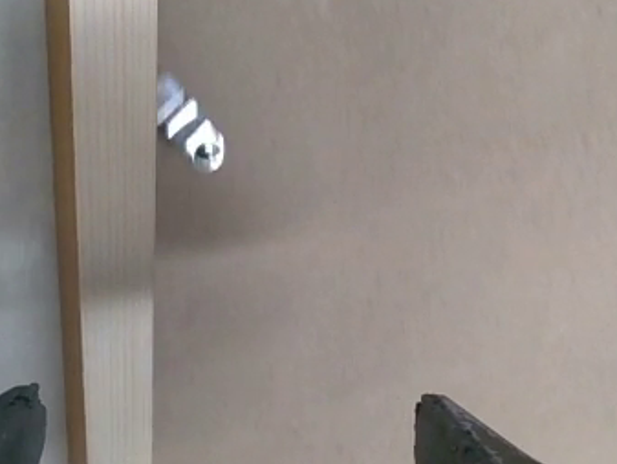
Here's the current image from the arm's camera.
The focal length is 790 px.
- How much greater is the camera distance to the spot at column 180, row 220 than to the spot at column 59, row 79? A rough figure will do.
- 1 in
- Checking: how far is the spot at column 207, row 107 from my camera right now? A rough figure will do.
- 6 in
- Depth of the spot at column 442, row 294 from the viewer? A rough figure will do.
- 8 in
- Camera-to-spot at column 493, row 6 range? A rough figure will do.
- 7 in
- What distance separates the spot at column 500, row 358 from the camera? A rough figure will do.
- 9 in
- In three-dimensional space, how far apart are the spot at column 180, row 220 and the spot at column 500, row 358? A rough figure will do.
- 5 in
